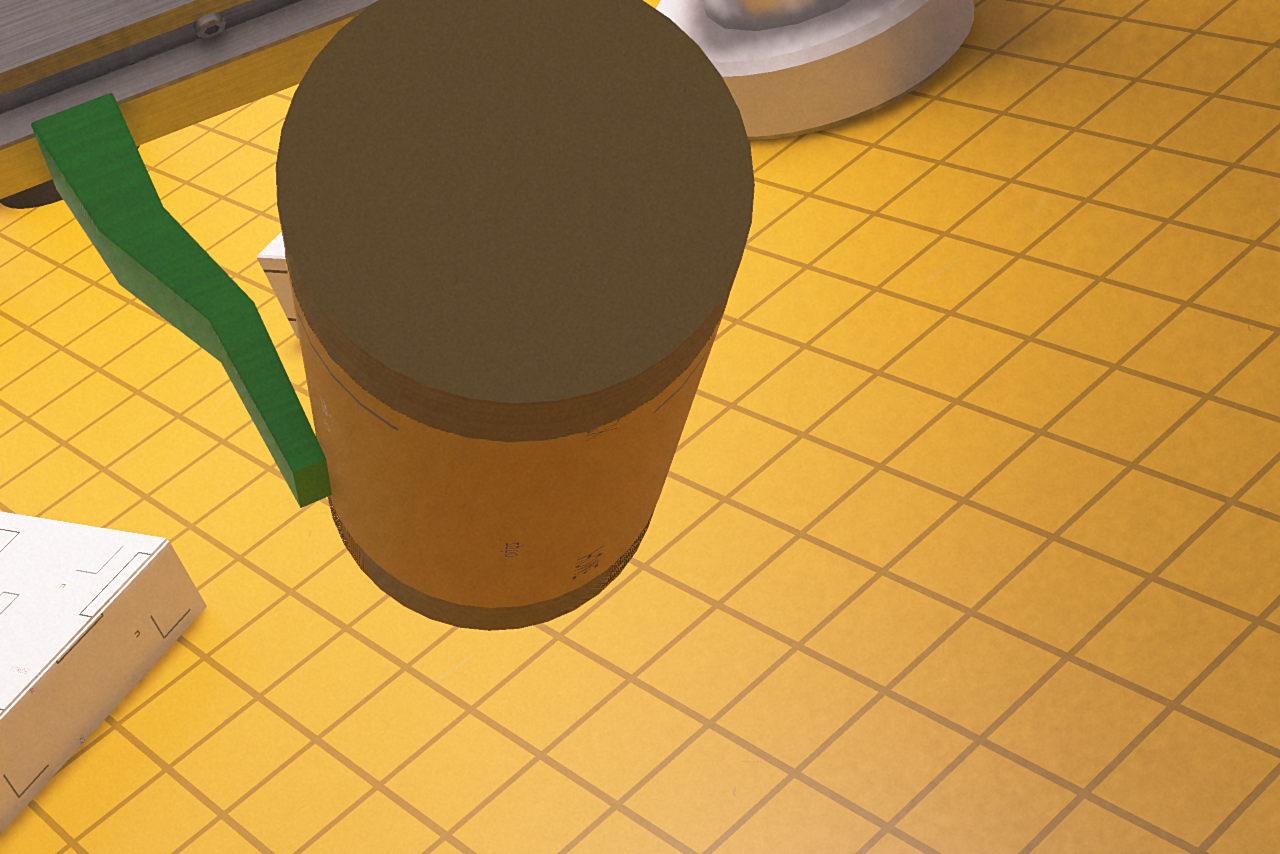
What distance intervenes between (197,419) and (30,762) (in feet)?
0.617

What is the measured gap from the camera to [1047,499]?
0.631m

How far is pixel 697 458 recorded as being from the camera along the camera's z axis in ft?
2.305

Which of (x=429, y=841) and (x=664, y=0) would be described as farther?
(x=664, y=0)

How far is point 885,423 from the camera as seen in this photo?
0.685 metres

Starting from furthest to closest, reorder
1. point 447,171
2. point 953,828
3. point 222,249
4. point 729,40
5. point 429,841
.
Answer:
1. point 222,249
2. point 729,40
3. point 429,841
4. point 953,828
5. point 447,171

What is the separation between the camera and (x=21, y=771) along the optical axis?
0.669 metres

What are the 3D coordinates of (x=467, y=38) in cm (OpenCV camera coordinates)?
(-2.1, -4.7, 26.8)

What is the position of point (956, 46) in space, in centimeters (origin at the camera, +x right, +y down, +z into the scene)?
(12.3, -14.7, 85.5)

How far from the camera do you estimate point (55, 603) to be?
700mm

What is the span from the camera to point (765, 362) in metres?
0.733

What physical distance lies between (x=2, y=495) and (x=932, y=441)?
1.197ft

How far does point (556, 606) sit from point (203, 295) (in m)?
0.077

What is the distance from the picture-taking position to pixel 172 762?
0.665 meters

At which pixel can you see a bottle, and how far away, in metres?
(507,287), 0.259 metres

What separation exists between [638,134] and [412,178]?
28mm

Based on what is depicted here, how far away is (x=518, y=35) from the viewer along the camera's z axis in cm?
26.9

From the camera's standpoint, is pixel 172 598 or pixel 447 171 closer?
pixel 447 171
